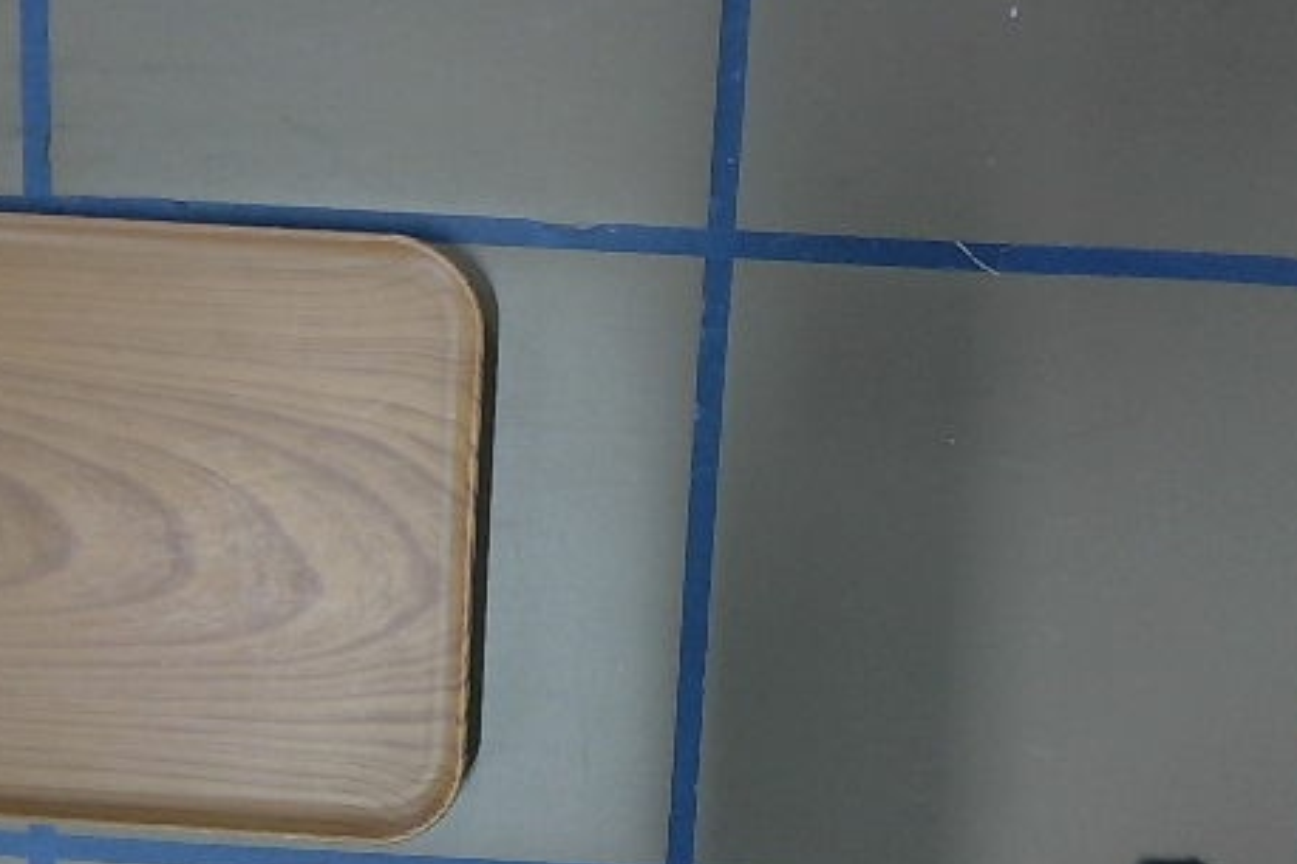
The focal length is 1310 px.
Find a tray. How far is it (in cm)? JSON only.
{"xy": [94, 505], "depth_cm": 48.6}
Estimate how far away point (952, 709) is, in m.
0.492
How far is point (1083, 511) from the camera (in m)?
0.481
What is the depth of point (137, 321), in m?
0.477
